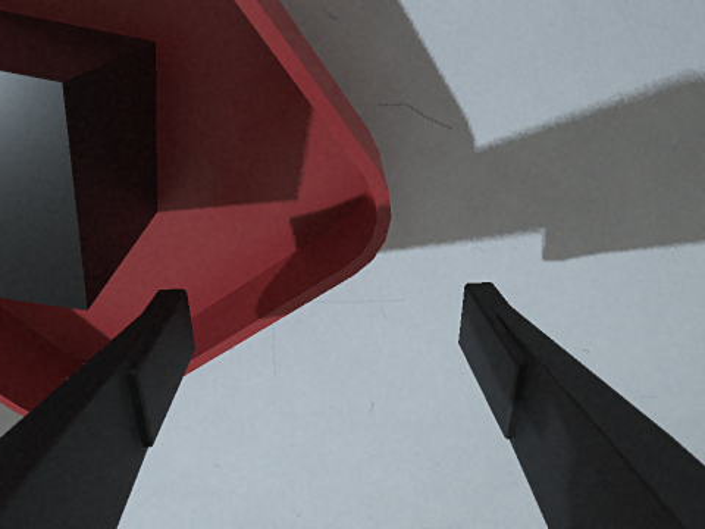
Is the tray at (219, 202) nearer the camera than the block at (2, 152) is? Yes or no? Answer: no
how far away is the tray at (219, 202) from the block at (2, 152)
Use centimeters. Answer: 6.6 centimeters
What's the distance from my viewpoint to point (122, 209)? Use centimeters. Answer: 11.6 centimeters
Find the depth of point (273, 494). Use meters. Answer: 0.238 meters
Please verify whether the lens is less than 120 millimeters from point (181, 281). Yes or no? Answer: no
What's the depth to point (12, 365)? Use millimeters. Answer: 158 millimeters
